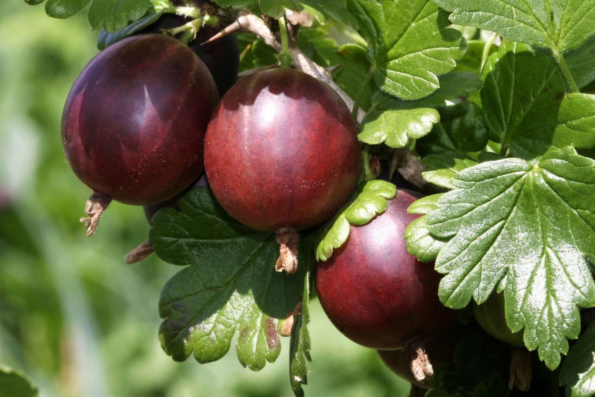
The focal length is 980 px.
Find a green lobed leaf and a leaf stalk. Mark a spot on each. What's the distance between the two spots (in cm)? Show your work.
Green lobed leaf: at (220, 284), depth ~ 13.7 cm
Leaf stalk: at (361, 93), depth ~ 13.1 cm
Offset across the image ~ 3.2 cm
Depth offset = 13.7 - 13.1 = 0.6 cm
Total distance = sqrt(offset across the image**2 + depth offset**2) = sqrt(3.2**2 + 0.6**2) = 3.3 cm
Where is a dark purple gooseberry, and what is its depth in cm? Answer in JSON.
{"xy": [281, 154], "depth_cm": 11.9}
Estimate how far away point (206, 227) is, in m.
0.140
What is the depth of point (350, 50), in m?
0.146
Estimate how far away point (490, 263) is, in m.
0.117
